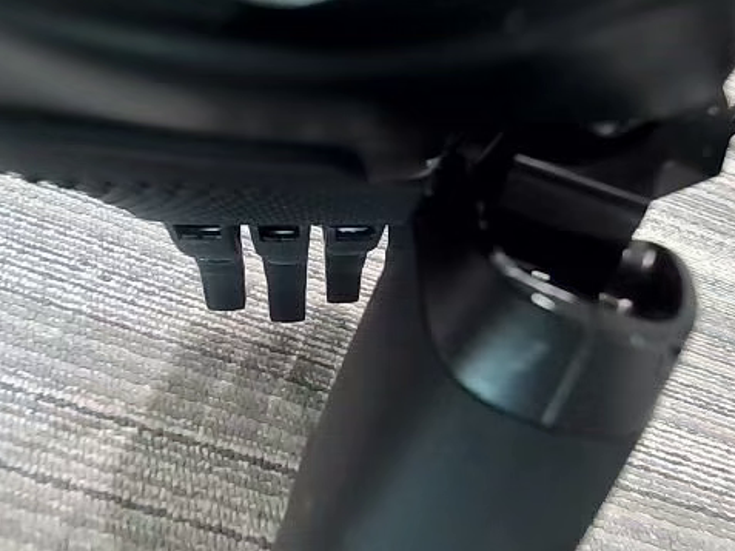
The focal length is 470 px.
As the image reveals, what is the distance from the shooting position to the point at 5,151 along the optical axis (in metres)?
0.054

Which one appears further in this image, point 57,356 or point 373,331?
point 57,356

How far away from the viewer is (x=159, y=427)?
0.173m

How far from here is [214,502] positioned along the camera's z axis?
6.39 inches

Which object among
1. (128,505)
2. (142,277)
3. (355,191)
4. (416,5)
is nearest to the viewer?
(416,5)

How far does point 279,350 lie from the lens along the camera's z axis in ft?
0.687

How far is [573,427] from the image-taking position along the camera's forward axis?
0.053 meters

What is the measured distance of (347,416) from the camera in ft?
0.232

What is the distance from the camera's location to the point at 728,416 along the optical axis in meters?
0.268

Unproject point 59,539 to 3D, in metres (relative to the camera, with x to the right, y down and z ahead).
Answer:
(-0.096, 0.082, 0.143)

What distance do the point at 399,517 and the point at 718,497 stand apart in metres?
0.246

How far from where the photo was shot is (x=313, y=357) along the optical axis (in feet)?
0.695

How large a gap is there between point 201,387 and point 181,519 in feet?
0.161

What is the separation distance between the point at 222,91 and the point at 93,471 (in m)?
0.159

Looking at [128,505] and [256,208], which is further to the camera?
[128,505]

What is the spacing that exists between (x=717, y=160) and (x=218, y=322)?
0.189 meters

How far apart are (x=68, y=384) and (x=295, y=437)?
8.8cm

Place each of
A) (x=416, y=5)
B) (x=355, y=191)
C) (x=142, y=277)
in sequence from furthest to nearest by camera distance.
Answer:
(x=142, y=277)
(x=355, y=191)
(x=416, y=5)

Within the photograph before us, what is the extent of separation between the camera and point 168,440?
0.171m

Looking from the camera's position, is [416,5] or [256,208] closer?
[416,5]

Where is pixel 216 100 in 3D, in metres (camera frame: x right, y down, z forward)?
(-0.017, -0.020, 0.052)

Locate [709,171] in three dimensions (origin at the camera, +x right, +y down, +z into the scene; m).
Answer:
(0.048, -0.015, 0.067)

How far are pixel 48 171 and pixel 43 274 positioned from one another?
0.568ft
